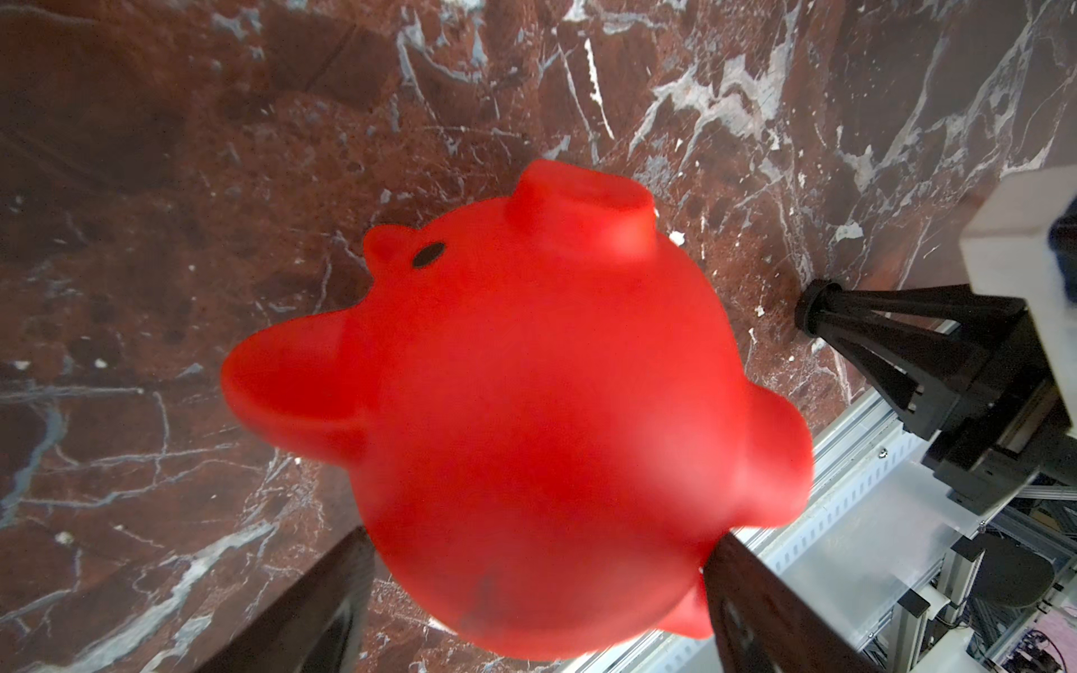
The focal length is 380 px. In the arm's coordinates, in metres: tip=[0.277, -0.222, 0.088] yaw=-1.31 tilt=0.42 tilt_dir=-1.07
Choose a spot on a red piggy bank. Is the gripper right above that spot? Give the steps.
Red piggy bank: pixel (524, 409)
Where the gripper would land: (537, 548)
Gap right in the image: about -0.007 m
Gap up in the image: about 0.046 m
Image right, in the arm's axes = (cos(yaw), sin(yaw)) = (cos(-1.31), sin(-1.31)) = (0.258, -0.966)
Image up, in the arm's axes = (-sin(yaw), cos(yaw)) = (0.966, 0.258)
Move = gap right * image right + gap up * image up = -0.007 * (0.258, -0.966) + 0.046 * (0.966, 0.258) = (0.043, 0.019) m
Target = tip + move = (0.277, -0.222) + (0.043, 0.019) = (0.320, -0.203) m
Distance to move = sqrt(0.043^2 + 0.019^2) = 0.047 m
Lined up (within 0.02 m)? 0.047 >= 0.02, so no
